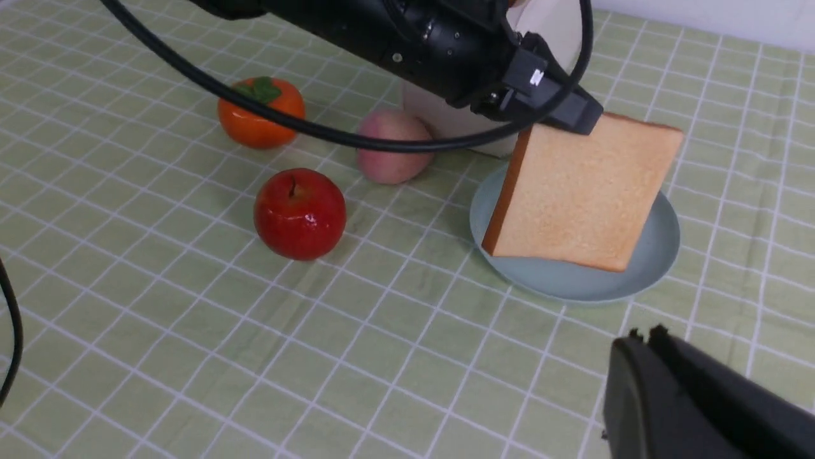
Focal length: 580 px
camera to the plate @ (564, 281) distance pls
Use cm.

approx. 50.5 cm

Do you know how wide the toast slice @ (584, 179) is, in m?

approx. 0.112 m

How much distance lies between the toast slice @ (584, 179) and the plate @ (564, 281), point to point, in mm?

approx. 123 mm

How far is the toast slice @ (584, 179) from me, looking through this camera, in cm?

approx. 41.1 cm

